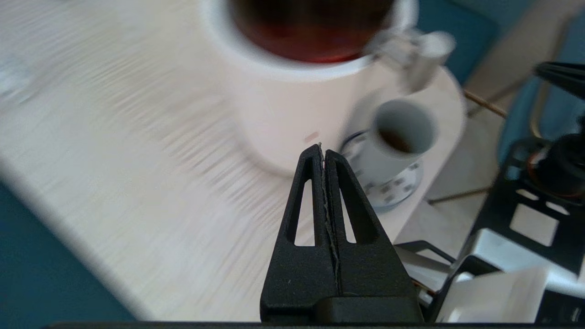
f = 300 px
(1) If I'm looking through this camera, how far away is the cup at [397, 136]?
Solution: 0.403 m.
(2) From this vantage point, how far off is the tap at [418, 50]?
Solution: 0.262 m.
(3) Calculate the distance from the surface at [152, 144] to the cup at [397, 136].
Solution: 0.399 m.
(4) Find the distance between the surface at [539, 124] and the tap at [418, 50].
Solution: 0.721 m.
(5) is the camera less than 0.1 m away from the surface at [268, 49]
Return a boolean.
Solution: False
